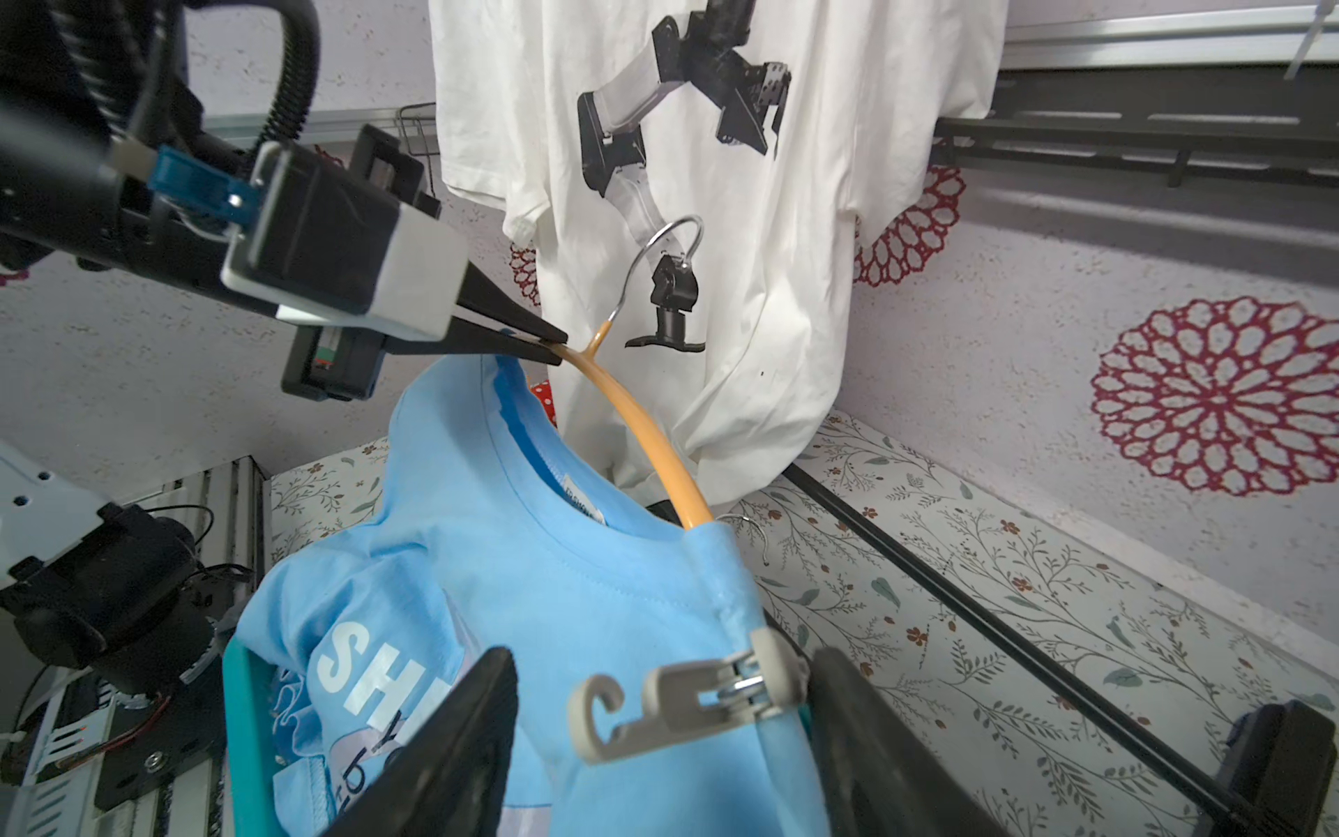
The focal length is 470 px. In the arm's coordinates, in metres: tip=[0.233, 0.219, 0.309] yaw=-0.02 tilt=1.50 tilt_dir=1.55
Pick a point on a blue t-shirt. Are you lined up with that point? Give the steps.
Blue t-shirt: pixel (569, 579)
Where the gripper would land, going straight down: (667, 683)
Offset right in the image ≈ -0.041 m
Offset up in the image ≈ 0.073 m
Image right, in the arm's axes = (cos(yaw), sin(yaw)) = (cos(-0.02), sin(-0.02)) = (1.000, -0.020)
Image up, in the arm's axes = (-sin(yaw), cos(yaw)) = (0.020, 1.000)
Move = offset right × image right + offset up × image up = -0.041 × (1.000, -0.020) + 0.073 × (0.020, 1.000) = (-0.040, 0.074) m
Goal = tip + move = (0.233, 0.219) + (-0.040, 0.074) = (0.193, 0.293) m
Distance to move = √((-0.040)² + 0.074²) = 0.084 m
Lined up (within 0.02 m)? 0.084 ≥ 0.02, so no
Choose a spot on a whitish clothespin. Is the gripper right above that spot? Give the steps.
Whitish clothespin: pixel (769, 687)
Where the gripper would land, going straight down: (667, 683)
Offset right in the image ≈ 0.021 m
Offset up in the image ≈ 0.000 m
Image right, in the arm's axes = (cos(yaw), sin(yaw)) = (cos(-0.02), sin(-0.02)) = (1.000, -0.020)
Image up, in the arm's axes = (-sin(yaw), cos(yaw)) = (0.020, 1.000)
Move = offset right × image right + offset up × image up = 0.021 × (1.000, -0.020) + 0.000 × (0.020, 1.000) = (0.021, 0.000) m
Goal = tip + move = (0.233, 0.219) + (0.021, 0.000) = (0.254, 0.219) m
Distance to move = √(0.021² + 0.000²) = 0.021 m
Lined up (within 0.02 m)? 0.021 ≥ 0.02, so no
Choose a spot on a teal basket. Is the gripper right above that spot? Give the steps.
Teal basket: pixel (248, 675)
Where the gripper would land, going straight down: (667, 683)
Offset right in the image ≈ -0.270 m
Offset up in the image ≈ 0.115 m
Image right, in the arm's axes = (cos(yaw), sin(yaw)) = (cos(-0.02), sin(-0.02)) = (1.000, -0.020)
Image up, in the arm's axes = (-sin(yaw), cos(yaw)) = (0.020, 1.000)
Move = offset right × image right + offset up × image up = -0.270 × (1.000, -0.020) + 0.115 × (0.020, 1.000) = (-0.268, 0.120) m
Goal = tip + move = (0.233, 0.219) + (-0.268, 0.120) = (-0.035, 0.339) m
Distance to move = √((-0.268)² + 0.120²) = 0.294 m
Lined up (within 0.02 m)? 0.294 ≥ 0.02, so no
